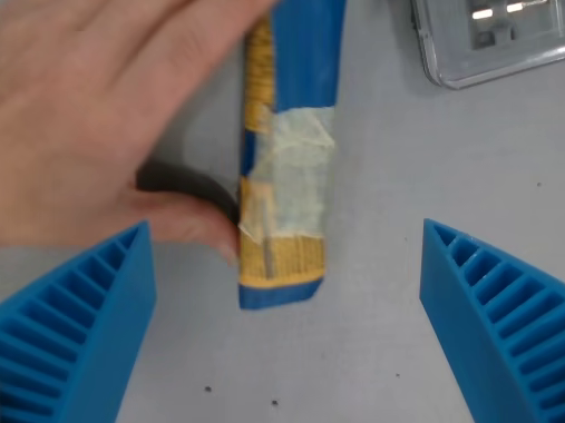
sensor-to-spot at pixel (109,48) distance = 21.5 cm
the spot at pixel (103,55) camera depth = 21.4 cm
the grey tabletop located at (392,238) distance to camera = 31.8 cm
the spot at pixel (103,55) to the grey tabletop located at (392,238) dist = 16.2 cm
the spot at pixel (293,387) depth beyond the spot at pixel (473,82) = 7.9 cm
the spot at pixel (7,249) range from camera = 32.0 cm
